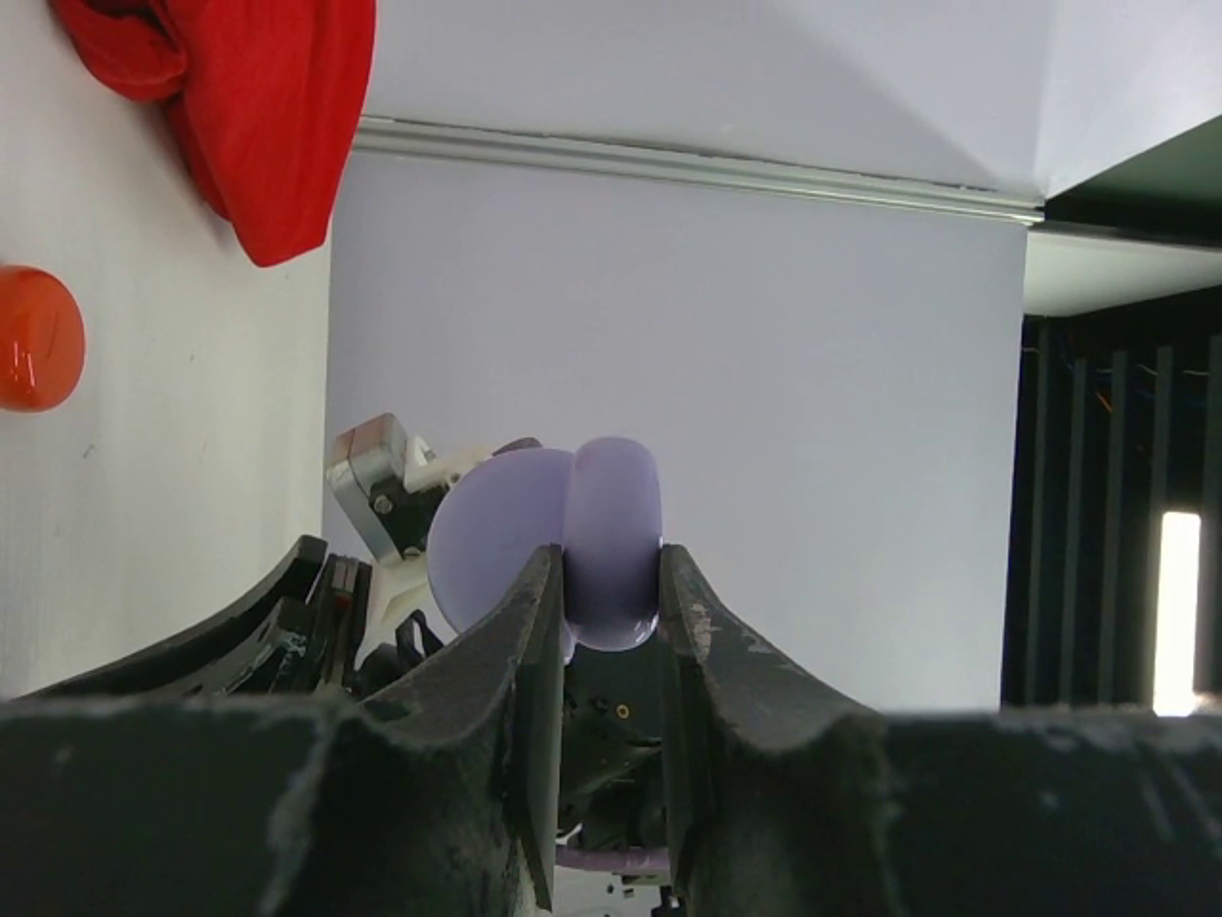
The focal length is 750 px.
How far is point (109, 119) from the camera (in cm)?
32.2
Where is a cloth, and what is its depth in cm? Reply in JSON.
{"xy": [249, 96], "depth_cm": 34.2}
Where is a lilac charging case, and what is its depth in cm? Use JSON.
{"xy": [617, 528], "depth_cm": 13.8}
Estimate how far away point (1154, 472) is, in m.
2.010
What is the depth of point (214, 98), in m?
0.319
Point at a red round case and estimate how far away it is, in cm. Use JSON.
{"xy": [27, 339], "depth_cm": 23.7}
